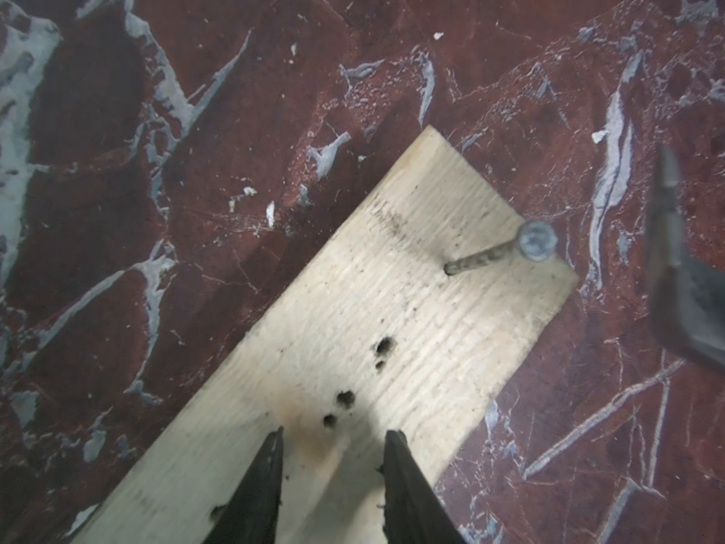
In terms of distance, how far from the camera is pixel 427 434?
106 mm

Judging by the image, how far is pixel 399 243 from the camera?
0.109 meters

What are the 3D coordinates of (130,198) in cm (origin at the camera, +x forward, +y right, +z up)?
(12.6, -10.3, 3.1)

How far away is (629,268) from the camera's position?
177 mm

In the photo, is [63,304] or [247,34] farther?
[247,34]

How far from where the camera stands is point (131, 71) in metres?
0.129

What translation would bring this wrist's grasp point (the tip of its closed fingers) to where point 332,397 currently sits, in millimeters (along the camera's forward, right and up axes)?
(5, -1, 11)

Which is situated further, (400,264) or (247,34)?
(247,34)

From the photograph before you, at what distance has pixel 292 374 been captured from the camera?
98mm

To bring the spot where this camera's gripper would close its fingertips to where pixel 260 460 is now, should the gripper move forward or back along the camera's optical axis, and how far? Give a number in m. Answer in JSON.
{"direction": "back", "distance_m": 0.017}

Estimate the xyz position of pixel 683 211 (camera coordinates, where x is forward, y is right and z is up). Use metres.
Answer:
(0.186, 0.175, 0.031)

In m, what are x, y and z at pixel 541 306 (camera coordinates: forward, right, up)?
(0.119, 0.064, -0.012)

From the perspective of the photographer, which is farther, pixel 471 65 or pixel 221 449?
pixel 471 65

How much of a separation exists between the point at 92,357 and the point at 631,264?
0.266 meters

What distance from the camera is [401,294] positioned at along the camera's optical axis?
10.8 centimetres

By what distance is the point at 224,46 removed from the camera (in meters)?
0.139

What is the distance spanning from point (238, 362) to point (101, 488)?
0.092 meters

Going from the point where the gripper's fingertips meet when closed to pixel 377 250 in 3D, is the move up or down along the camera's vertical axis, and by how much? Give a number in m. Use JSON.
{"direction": "up", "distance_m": 0.057}

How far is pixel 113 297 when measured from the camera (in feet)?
0.403

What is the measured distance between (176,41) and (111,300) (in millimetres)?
115

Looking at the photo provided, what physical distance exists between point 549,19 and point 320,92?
0.134m

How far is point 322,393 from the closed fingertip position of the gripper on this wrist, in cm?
1.4

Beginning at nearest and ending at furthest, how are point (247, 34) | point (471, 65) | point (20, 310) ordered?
point (20, 310) → point (247, 34) → point (471, 65)

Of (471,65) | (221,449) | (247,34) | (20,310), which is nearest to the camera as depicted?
(221,449)

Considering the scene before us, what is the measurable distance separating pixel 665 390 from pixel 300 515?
0.195m

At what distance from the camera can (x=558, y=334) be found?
0.166m

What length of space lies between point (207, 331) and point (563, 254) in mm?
180
